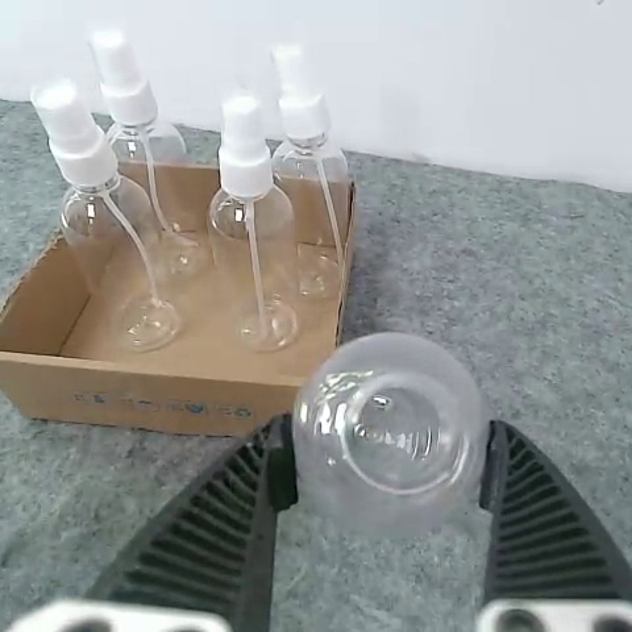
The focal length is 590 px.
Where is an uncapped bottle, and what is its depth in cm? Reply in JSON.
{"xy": [391, 421], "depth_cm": 12.6}
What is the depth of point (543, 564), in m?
0.088
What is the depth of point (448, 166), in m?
0.467
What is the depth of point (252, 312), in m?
0.343
